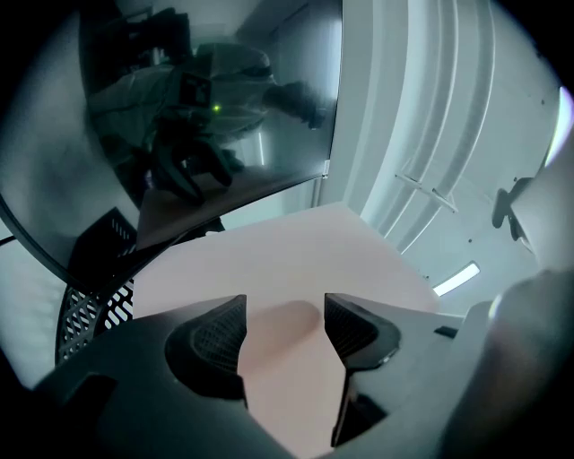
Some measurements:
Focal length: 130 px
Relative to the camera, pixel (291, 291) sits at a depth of ten centimetres.
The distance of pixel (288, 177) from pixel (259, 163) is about four centimetres.
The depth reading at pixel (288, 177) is fifteen centimetres.
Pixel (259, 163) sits twelve centimetres from the camera.
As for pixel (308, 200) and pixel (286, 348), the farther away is pixel (308, 200).
